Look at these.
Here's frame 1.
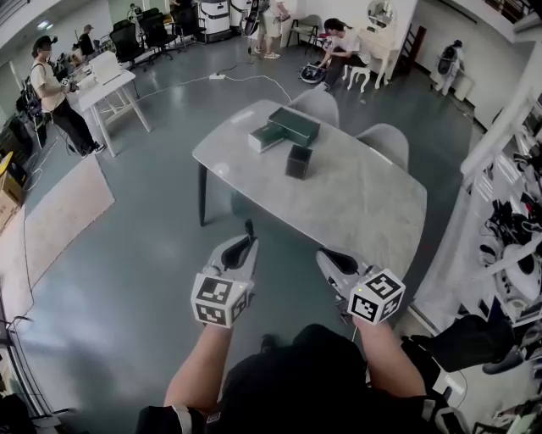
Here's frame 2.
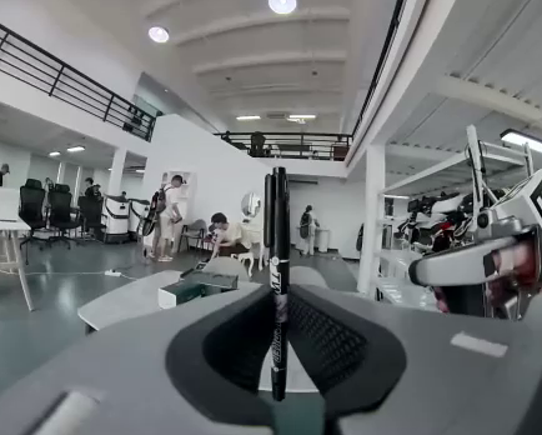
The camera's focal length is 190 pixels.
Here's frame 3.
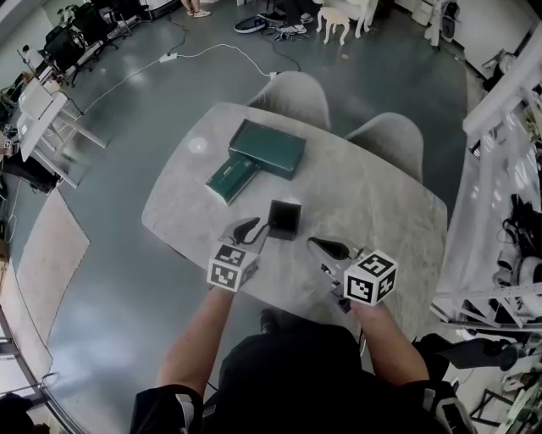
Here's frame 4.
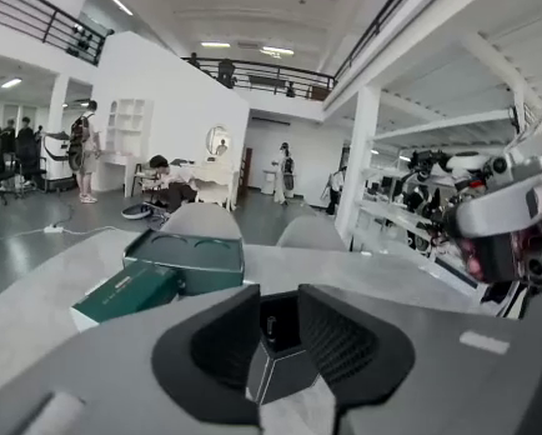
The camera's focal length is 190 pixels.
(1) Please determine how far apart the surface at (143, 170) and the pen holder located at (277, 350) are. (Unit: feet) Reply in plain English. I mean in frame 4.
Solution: roughly 13.6 ft
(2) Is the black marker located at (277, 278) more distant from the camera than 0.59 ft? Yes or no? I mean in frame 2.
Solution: No.
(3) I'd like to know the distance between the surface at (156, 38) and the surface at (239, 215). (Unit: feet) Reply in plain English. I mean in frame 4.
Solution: Close to 23.3 ft.
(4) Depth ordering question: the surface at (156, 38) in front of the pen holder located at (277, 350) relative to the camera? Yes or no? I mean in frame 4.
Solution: No.
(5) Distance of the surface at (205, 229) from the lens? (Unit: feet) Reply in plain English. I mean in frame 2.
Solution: Approximately 14.2 ft.
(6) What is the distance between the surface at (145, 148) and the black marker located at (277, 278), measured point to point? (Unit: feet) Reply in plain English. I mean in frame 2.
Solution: They're about 20.7 ft apart.
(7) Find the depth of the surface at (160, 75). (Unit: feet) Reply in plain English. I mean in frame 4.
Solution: It's roughly 9.4 ft from the lens.
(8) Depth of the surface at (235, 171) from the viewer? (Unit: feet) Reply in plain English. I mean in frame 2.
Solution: It's about 14.1 ft away.
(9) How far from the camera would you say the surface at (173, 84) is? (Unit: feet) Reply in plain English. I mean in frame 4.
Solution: Close to 9.7 ft.
